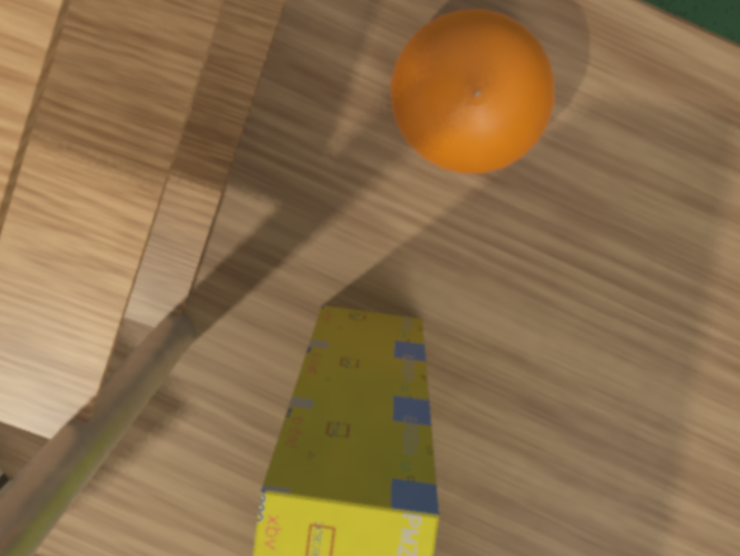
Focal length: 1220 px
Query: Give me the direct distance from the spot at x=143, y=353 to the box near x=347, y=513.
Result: around 8.7 inches
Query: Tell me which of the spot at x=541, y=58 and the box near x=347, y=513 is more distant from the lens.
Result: the spot at x=541, y=58
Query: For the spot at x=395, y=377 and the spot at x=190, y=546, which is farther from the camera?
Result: the spot at x=190, y=546
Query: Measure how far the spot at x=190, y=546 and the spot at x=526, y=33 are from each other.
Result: around 13.1 inches
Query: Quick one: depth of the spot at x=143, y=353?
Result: around 22.3 inches
